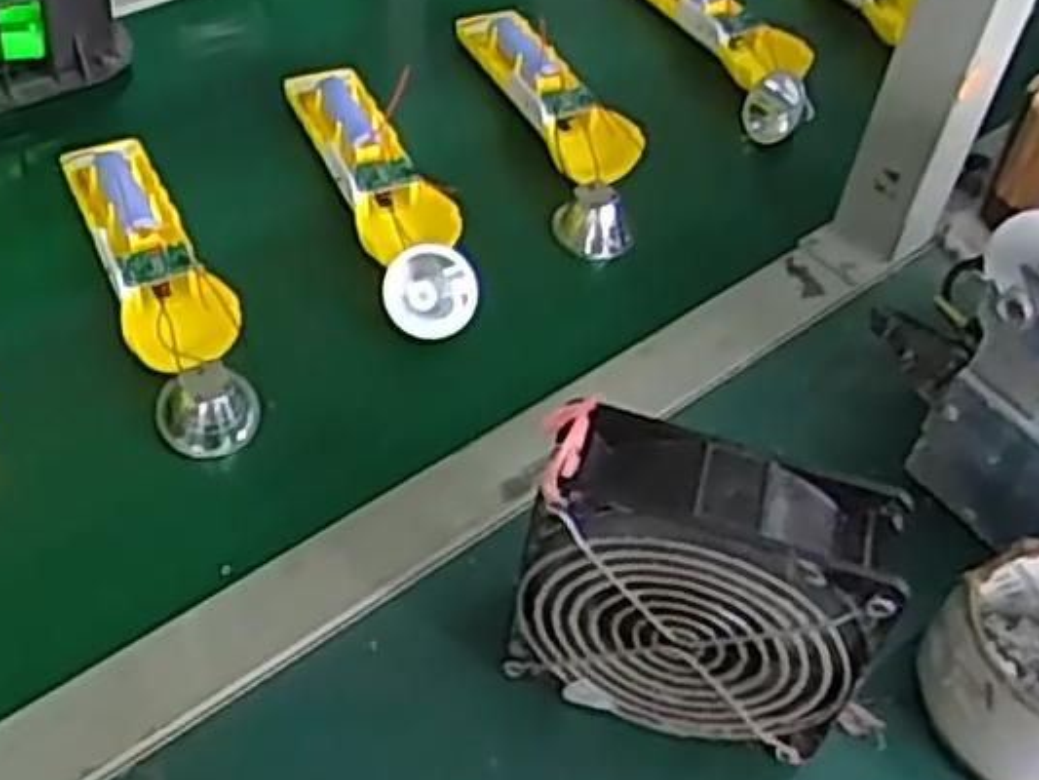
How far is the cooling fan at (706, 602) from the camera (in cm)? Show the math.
Endpoints: (529, 517), (897, 621)
Physical span ~ 13.7 cm
Span in pixels = sqrt((897 - 529)**2 + (621 - 517)**2) = 382 px
Focal length ~ 1260 px
Depth = focal length * physical span / span in pixels = 1260 * 13.7 / 382 = 45.2 cm
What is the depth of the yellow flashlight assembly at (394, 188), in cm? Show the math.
Endpoints: (332, 68), (457, 334)
Physical span ~ 15.6 cm
Span in pixels = sqrt((457 - 332)**2 + (334 - 68)**2) = 294 px
Depth = focal length * physical span / span in pixels = 1260 * 15.6 / 294 = 66.9 cm
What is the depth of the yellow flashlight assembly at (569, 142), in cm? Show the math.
Endpoints: (508, 9), (628, 251)
Physical span ~ 15.9 cm
Span in pixels = sqrt((628 - 508)**2 + (251 - 9)**2) = 270 px
Depth = focal length * physical span / span in pixels = 1260 * 15.9 / 270 = 74.2 cm
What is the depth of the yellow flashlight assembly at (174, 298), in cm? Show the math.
Endpoints: (115, 140), (228, 457)
Physical span ~ 16.4 cm
Span in pixels = sqrt((228 - 115)**2 + (457 - 140)**2) = 337 px
Depth = focal length * physical span / span in pixels = 1260 * 16.4 / 337 = 61.3 cm
